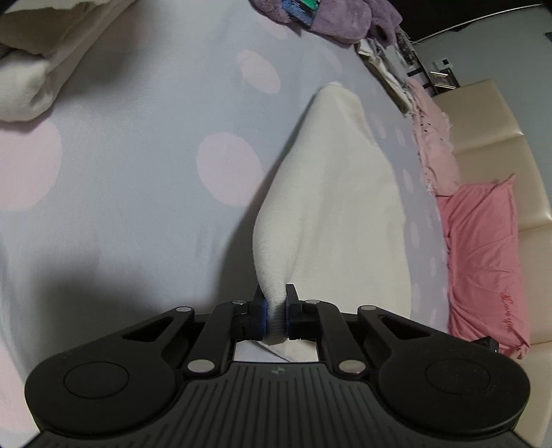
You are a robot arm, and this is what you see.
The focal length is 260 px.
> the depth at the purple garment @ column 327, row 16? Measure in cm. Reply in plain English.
Depth: 38.8 centimeters.
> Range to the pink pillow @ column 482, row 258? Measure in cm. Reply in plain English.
Estimated at 72.0 centimeters.
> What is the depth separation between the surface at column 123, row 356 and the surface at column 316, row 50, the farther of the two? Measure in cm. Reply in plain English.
The surface at column 316, row 50 is farther by 33.5 centimeters.
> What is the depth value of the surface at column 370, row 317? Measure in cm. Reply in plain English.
The camera is 9.1 centimeters from the surface at column 370, row 317.
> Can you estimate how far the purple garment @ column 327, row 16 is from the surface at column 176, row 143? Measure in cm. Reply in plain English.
Close to 46.7 centimeters.
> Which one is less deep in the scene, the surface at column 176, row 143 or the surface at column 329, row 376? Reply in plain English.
The closer one is the surface at column 329, row 376.
